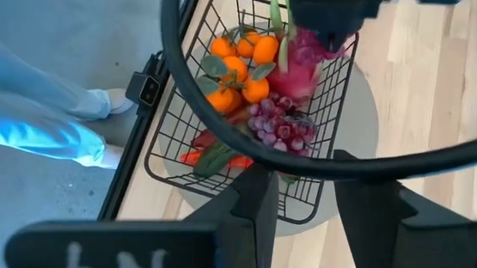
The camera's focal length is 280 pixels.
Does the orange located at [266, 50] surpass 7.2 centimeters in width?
no
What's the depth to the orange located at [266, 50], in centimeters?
Approximately 39.3 centimeters.
